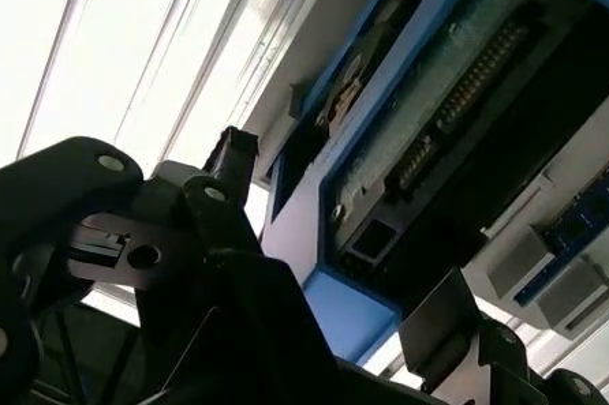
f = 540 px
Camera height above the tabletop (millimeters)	248
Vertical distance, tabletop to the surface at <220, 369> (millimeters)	191
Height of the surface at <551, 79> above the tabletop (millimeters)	154
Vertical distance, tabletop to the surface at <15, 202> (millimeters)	178
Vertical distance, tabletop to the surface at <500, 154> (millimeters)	155
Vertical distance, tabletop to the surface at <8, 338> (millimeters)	203
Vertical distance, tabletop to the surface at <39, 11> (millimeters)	0
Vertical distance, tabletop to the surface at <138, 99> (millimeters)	0
